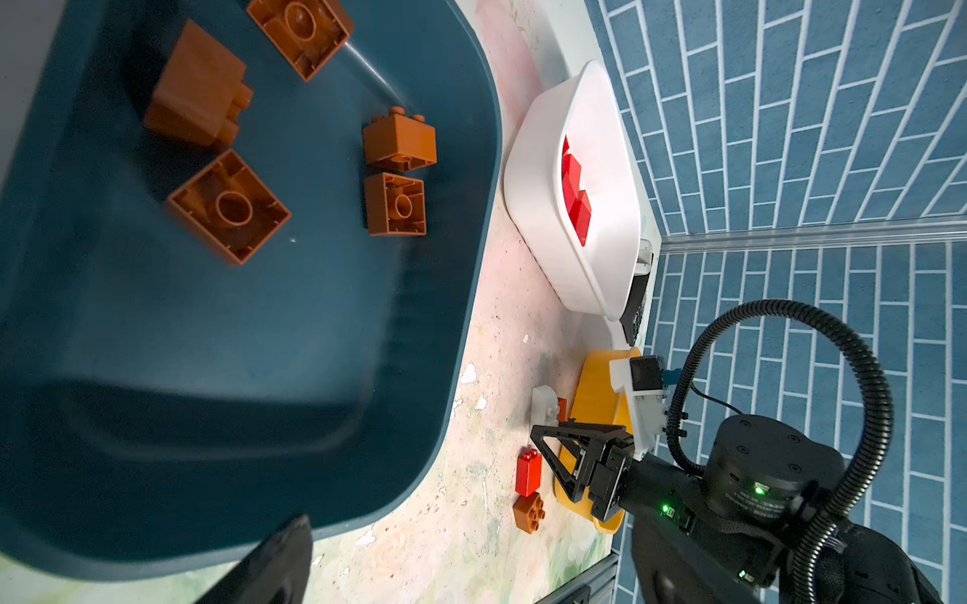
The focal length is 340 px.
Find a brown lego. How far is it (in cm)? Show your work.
Location: (226, 206)
Edges: (199, 237), (258, 178)
Apparent size = √((258 - 199)² + (237 - 178)²) = 83 px
True size ≈ 3.4 cm
Distance = focal length × true size / apparent size = 340 × 3.4 / 83 = 13.9 cm
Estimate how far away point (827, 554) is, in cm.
21.3
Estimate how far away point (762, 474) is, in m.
0.202
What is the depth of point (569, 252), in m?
0.332
